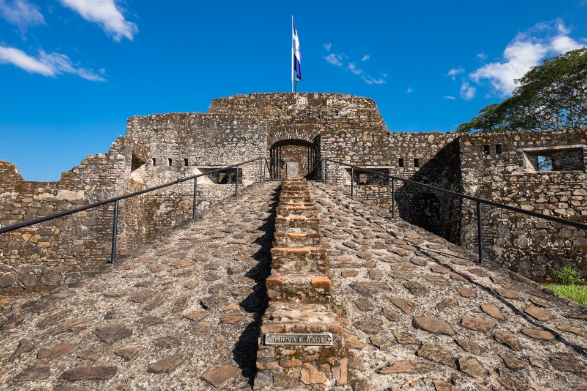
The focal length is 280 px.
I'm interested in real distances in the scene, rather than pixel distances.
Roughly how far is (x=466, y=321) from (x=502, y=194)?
24.7ft

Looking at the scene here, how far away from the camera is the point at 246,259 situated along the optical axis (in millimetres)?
4102

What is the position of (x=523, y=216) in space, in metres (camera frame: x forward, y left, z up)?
(8.03, -6.54, -0.59)

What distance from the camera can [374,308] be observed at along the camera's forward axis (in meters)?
2.96

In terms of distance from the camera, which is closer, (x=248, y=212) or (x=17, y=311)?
(x=17, y=311)

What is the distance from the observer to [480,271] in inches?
147

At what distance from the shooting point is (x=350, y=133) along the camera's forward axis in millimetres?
10977

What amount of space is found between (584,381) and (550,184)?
8.34 m

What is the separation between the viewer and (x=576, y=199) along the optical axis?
803 centimetres

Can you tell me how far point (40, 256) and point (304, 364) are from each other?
387 inches

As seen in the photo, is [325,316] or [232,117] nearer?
[325,316]

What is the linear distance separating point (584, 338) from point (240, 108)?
585 inches

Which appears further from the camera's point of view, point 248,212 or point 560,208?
point 560,208

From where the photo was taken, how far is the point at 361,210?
6.76 meters

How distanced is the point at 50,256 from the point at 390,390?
33.5ft

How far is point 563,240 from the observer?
25.2ft

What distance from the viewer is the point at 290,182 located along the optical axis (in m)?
7.59

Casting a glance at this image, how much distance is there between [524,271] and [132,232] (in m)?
12.0

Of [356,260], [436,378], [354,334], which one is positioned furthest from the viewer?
[356,260]

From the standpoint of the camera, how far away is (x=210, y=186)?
10391mm

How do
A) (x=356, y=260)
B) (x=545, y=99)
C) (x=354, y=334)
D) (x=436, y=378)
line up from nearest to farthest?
(x=436, y=378) → (x=354, y=334) → (x=356, y=260) → (x=545, y=99)

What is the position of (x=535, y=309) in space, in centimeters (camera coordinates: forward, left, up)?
(291, -250, -117)

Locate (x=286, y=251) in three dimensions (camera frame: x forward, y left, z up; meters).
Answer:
(3.08, 0.08, -0.61)
